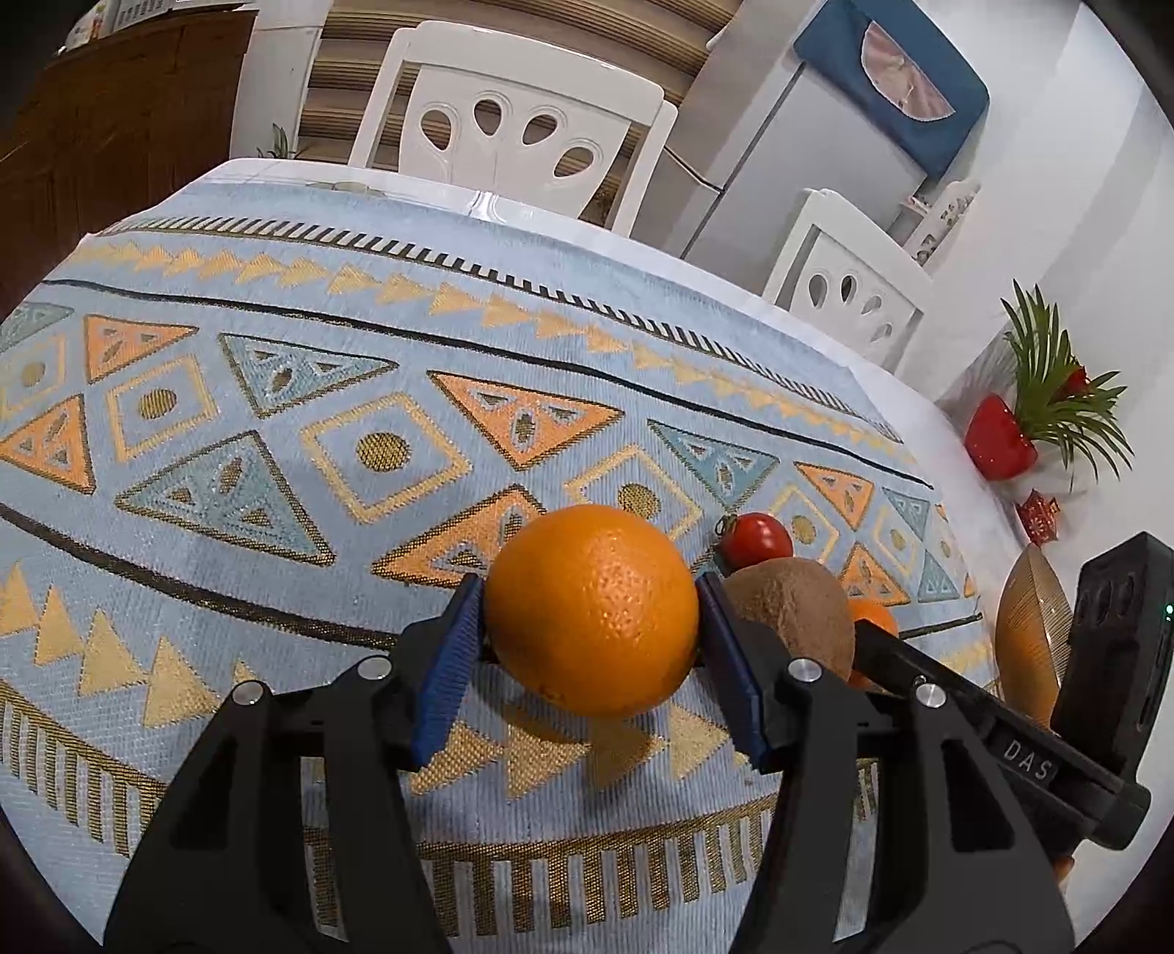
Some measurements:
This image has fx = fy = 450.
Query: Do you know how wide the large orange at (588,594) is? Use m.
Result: 0.050 meters wide.
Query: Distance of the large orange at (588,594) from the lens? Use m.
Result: Close to 0.092 meters.
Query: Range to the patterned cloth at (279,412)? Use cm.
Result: 13.7 centimeters or so.
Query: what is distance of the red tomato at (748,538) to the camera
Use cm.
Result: Looks like 17.2 centimeters.
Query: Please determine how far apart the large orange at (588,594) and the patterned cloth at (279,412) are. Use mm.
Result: approx 130 millimeters
